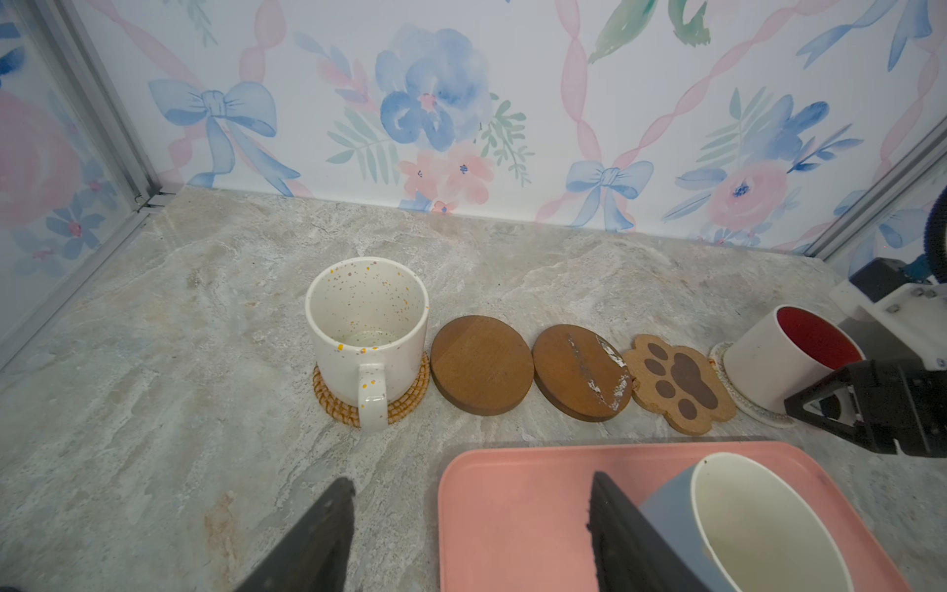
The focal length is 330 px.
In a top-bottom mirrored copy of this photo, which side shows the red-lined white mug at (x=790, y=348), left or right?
right
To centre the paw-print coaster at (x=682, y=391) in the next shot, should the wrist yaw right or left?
right
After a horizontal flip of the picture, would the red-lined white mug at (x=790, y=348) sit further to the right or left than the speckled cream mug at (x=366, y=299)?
left
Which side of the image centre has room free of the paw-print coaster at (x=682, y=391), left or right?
left
